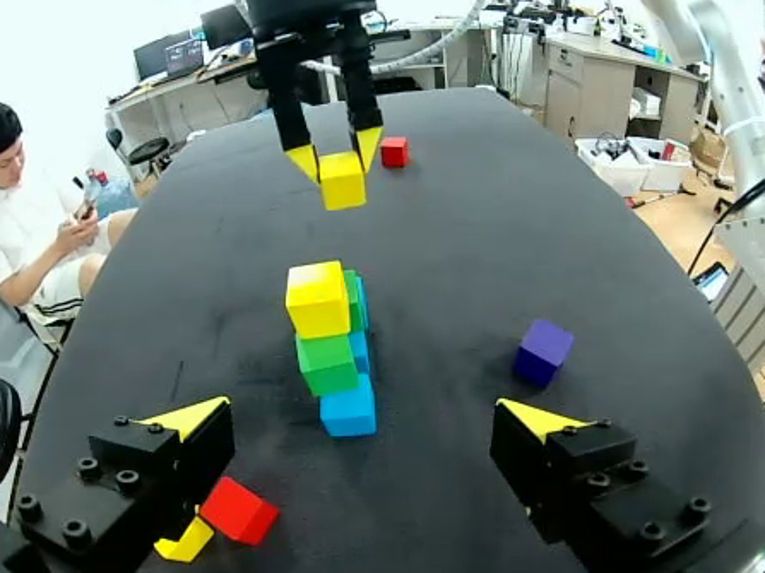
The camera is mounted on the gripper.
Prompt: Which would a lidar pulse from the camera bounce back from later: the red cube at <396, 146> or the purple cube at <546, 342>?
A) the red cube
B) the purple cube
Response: A) the red cube

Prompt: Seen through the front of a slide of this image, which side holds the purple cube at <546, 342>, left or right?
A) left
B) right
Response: B) right

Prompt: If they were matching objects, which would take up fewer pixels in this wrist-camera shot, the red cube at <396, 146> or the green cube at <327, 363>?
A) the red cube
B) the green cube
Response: A) the red cube

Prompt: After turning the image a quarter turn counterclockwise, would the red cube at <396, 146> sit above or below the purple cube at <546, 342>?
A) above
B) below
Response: B) below

